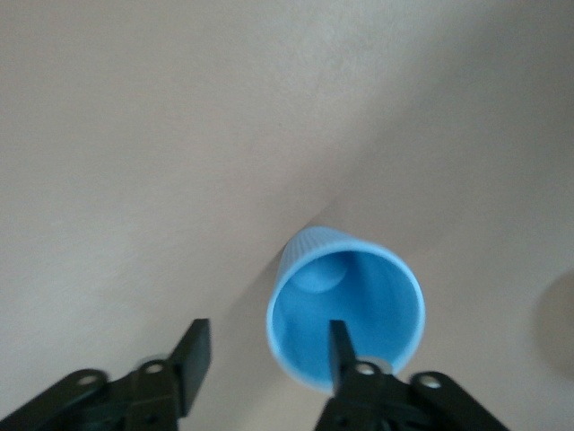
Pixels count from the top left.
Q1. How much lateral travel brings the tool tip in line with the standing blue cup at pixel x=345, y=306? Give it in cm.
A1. 5.1 cm right

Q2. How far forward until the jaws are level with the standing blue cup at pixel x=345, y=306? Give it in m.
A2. 0.091 m

